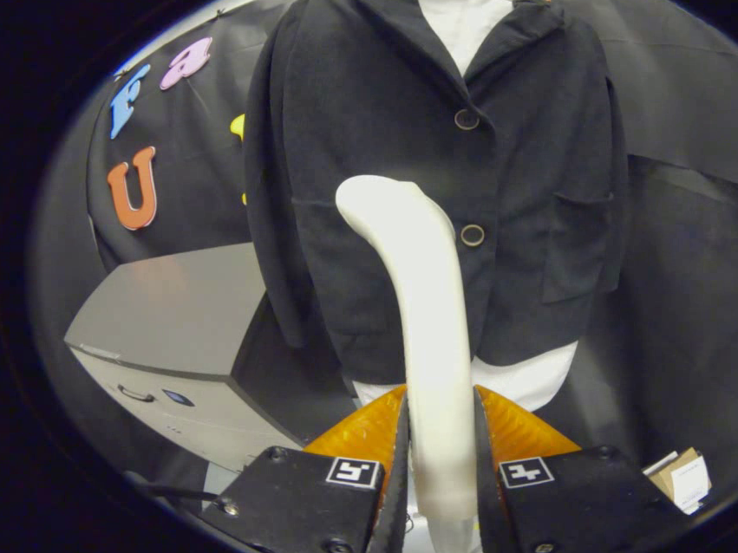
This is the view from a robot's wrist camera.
The picture puts the spot at <245, 173> at a depth of 246 millimetres.
The picture puts the dark jacket at <405, 152> at a depth of 211 millimetres.
The picture puts the white garment steamer at <427, 308> at a depth of 125 millimetres.
The picture puts the spot at <427, 352> at a depth of 119 millimetres.
The picture puts the spot at <450, 204> at a depth of 232 millimetres.
